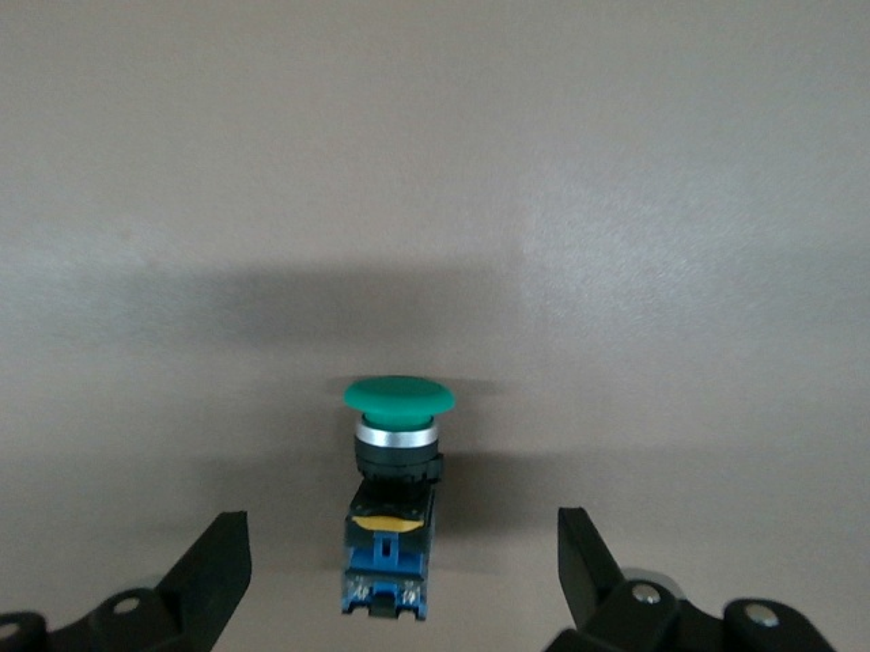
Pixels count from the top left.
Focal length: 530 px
What lateral and vertical jog brings the TCP onto the line toward the button at column 392, row 522 in mm? Roughly is fine.
left: 4, down: 6
how much further forward from the jaw tips to the button at column 392, row 522
Answer in mm. Roughly is fine. Digits only.
10
